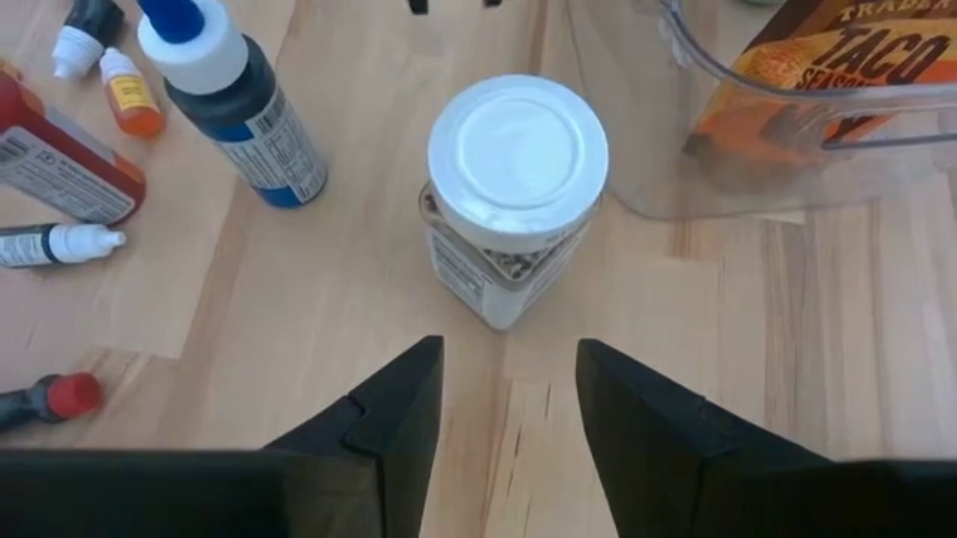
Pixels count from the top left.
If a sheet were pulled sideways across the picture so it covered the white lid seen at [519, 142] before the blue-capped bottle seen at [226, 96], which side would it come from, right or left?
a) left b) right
b
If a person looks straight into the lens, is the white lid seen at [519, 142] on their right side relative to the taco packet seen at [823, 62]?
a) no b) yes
b
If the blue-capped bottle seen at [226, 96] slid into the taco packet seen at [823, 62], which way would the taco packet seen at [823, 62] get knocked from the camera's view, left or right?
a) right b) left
a
